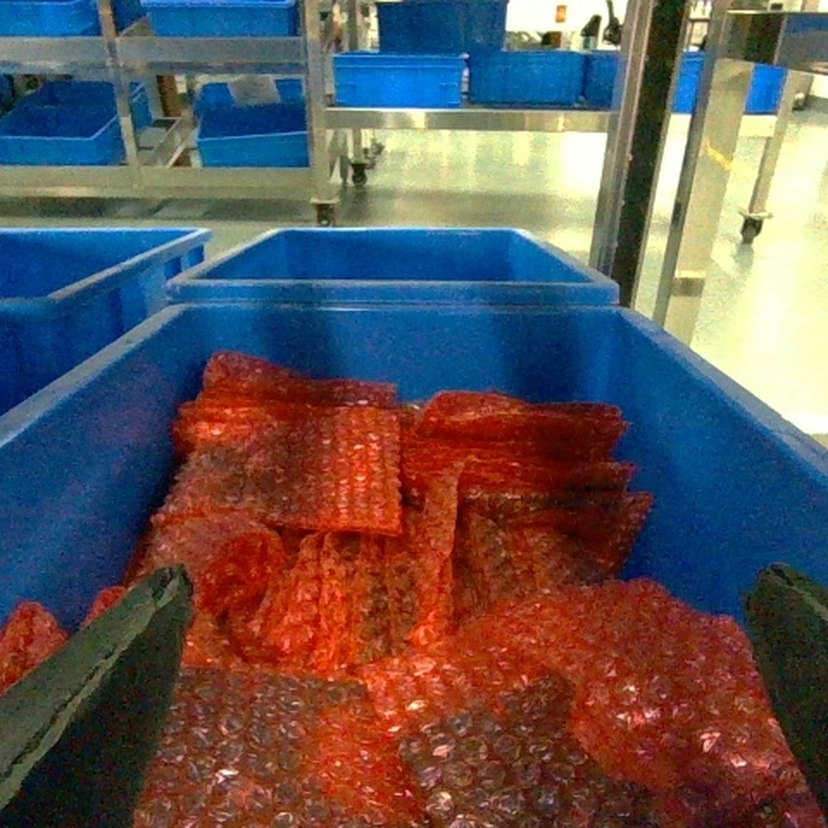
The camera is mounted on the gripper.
Distance from the claw tips to the blue bin at 45,468 is estimated at 26.4 cm.
